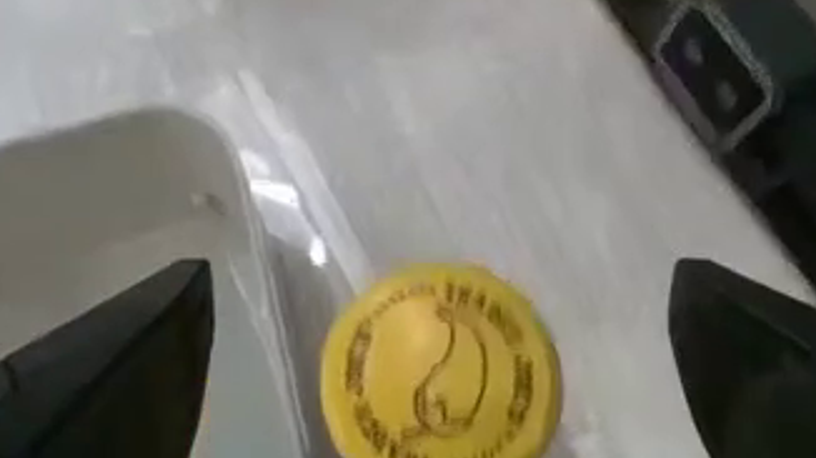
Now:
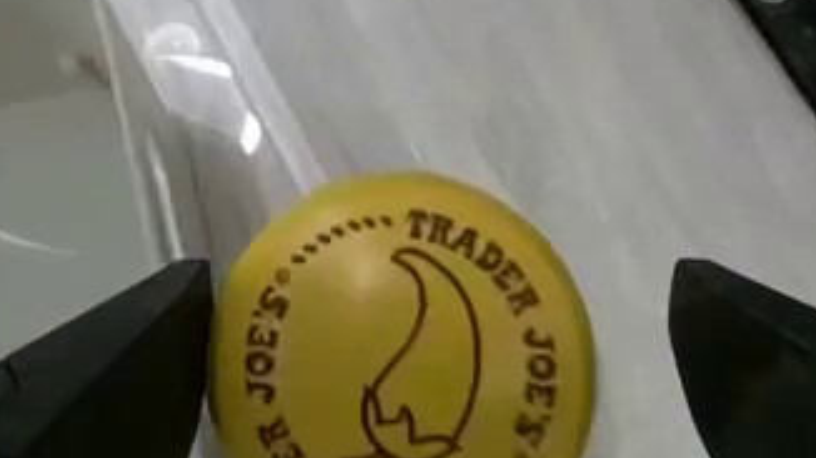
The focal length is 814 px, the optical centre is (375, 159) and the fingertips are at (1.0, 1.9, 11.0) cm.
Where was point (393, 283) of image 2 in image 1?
[435, 327]
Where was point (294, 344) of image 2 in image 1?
[375, 362]
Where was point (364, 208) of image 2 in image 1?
[416, 281]
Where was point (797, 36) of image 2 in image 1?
[746, 169]
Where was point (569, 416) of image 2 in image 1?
[540, 407]
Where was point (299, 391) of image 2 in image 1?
[377, 389]
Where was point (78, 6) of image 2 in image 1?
[214, 161]
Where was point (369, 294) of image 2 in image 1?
[420, 333]
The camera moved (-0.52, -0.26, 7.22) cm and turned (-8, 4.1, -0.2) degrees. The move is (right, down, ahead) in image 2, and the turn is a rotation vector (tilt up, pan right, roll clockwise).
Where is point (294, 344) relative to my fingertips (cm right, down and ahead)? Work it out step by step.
In image 1: (375, 362)
Lens distortion: small
Without the rotation = (375, 362) rotated by (8, -4.1, 0.2) degrees = (317, 245)
Disparity in y = 245 - 344 = -99 px
Pixels from centre = 245 - 159 = 86 px
Depth = (focal length * move down - pixels from centre * move ahead) / disparity = (814 * (-0.26) - 86 * 7.22) / (-99) = (-211.64 - 620.92) / (-99) = -832.56 / (-99) = 8.4 cm
Right of the camera = (x - centre x) * depth / focal length = (294 - 375) * 8.4 / 814 = -0.8 cm
Down from the camera = (y - centre y) * depth / focal length = (344 - 159) * 8.4 / 814 = 1.9 cm
From the fingertips = (right, down, depth) - fingertips = (-0.8, 1.9, 8.4) - (1.0, 1.9, 11.0) = (-1.8, 0.0, -2.6) cm
Between the fingers? yes
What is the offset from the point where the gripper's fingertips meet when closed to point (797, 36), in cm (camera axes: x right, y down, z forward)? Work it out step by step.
In image 1: (746, 169)
Lens distortion: small
Without the rotation = (746, 169) rotated by (8, -4.1, 0.2) degrees = (680, 57)
Disparity in x = 680 - 797 = -117 px
Pixels from centre = 680 - 375 = 305 px
Depth = (focal length * move right - pixels from centre * move ahead) / disparity = (814 * (-0.52) - 305 * 7.22) / (-117) = (-423.28 - 2202.1) / (-117) = -2625.38 / (-117) = 22.4 cm
Right of the camera = (x - centre x) * depth / focal length = (797 - 375) * 22.4 / 814 = 11.6 cm
Down from the camera = (y - centre y) * depth / focal length = (36 - 159) * 22.4 / 814 = -3.4 cm
From the fingertips = (right, down, depth) - fingertips = (11.6, -3.4, 22.4) - (1.0, 1.9, 11.0) = (10.6, -5.3, 11.4) cm
Between the fingers? no
